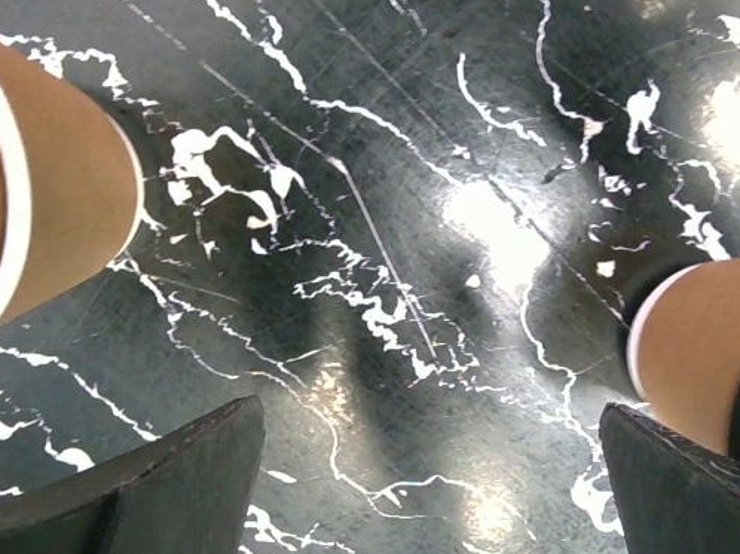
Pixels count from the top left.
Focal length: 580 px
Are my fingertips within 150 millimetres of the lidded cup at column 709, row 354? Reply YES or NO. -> YES
